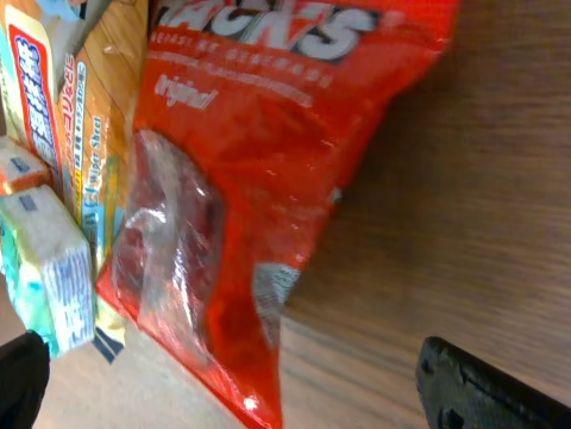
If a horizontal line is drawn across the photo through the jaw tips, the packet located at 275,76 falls above it.
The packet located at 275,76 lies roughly 71 mm from the fingertips.
